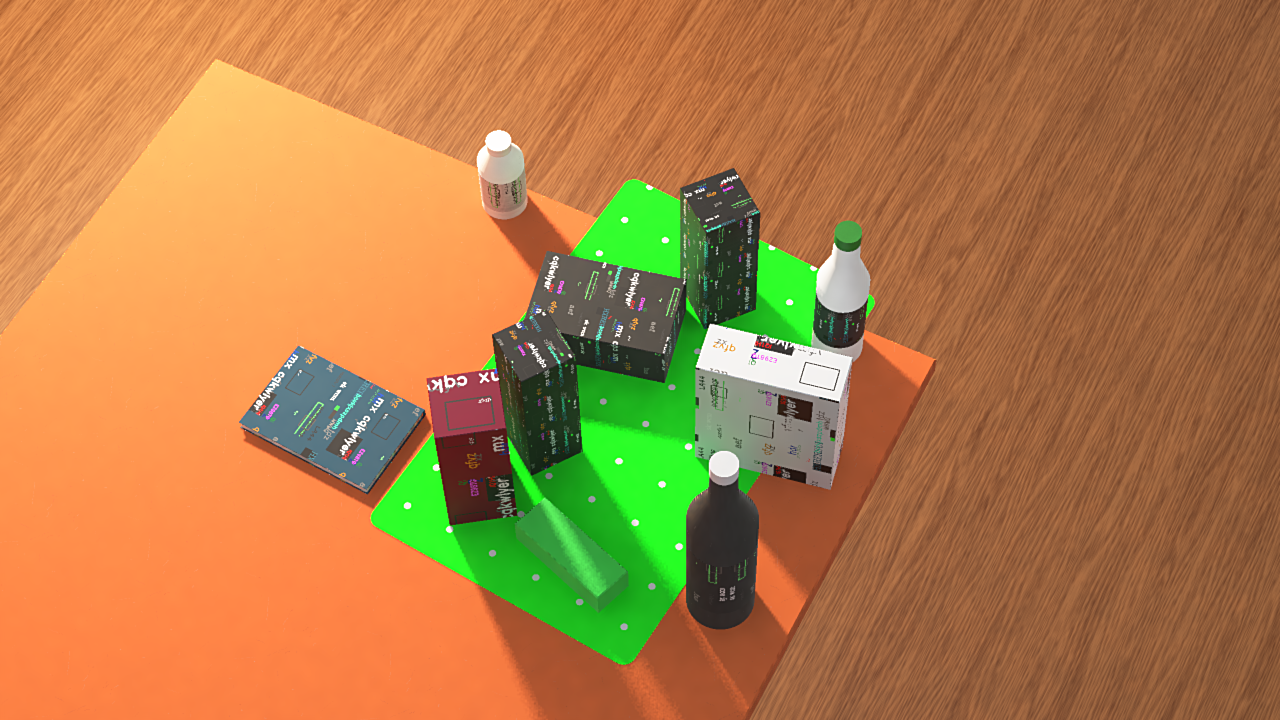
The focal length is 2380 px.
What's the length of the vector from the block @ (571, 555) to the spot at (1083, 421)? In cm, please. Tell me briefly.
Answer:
The distance is about 140 centimeters.
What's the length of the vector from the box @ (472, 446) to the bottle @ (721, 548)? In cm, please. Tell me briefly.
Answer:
The distance is about 30 centimeters.
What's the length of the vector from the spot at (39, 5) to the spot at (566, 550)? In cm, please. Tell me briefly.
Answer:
The distance is about 210 centimeters.
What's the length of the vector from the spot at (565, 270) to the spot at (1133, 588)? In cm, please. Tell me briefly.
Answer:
The distance is about 126 centimeters.
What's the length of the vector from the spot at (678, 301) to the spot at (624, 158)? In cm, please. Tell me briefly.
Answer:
The distance is about 133 centimeters.
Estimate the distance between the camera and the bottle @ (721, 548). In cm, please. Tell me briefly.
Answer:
It's 244 centimeters away.
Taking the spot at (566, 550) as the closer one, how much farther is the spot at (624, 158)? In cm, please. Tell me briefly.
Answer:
Depth difference is 144 centimeters.
